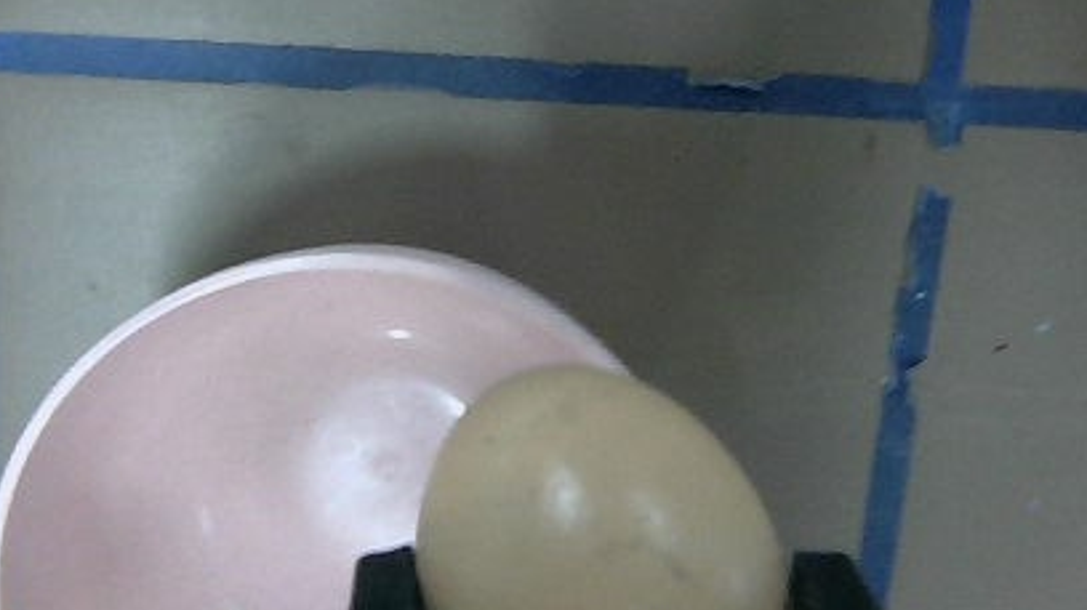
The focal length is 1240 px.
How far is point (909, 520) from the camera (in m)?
0.325
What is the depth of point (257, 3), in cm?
29.7
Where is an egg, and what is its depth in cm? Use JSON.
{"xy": [598, 544], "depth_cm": 13.4}
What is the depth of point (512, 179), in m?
0.306
